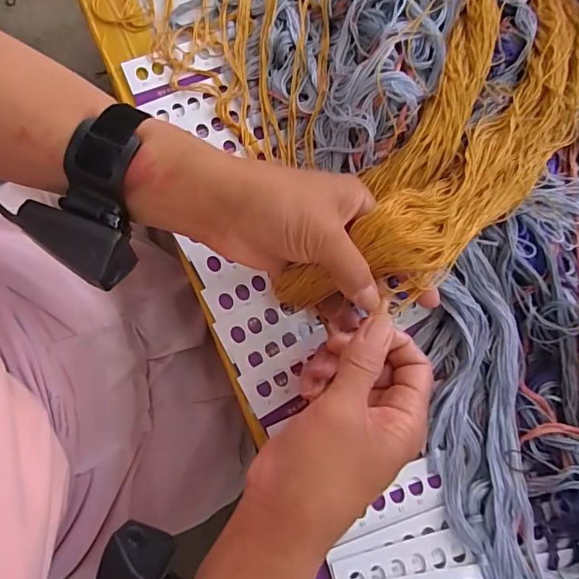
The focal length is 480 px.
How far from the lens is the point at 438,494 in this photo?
332 mm

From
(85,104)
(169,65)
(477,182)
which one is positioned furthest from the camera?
(169,65)

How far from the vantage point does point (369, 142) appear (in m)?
0.332

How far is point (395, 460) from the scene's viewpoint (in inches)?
10.16

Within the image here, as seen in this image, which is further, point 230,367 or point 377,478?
point 230,367

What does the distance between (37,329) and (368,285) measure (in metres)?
0.219

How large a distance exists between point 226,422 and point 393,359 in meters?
0.183

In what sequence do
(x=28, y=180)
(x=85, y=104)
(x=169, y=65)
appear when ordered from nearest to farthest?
(x=85, y=104) < (x=28, y=180) < (x=169, y=65)

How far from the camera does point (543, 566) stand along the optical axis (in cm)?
32.6

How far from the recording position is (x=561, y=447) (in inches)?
12.80

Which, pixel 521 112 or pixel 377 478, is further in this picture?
pixel 521 112

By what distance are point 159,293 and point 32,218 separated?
0.541 ft

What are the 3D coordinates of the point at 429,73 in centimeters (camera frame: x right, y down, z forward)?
(10.4, -16.3, 35.0)

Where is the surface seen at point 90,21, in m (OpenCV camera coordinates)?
(-0.169, -0.227, 0.374)

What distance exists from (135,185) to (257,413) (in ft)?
0.561

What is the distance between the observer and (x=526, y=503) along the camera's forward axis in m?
0.325

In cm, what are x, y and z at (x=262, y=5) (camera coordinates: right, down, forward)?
(-2.3, -23.7, 37.5)

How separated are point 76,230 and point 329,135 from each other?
194 mm

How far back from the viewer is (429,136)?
0.326m

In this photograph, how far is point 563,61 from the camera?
1.131ft

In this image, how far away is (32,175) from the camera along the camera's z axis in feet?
0.895

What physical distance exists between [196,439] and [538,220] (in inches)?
12.37

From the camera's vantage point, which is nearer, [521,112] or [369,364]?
[369,364]
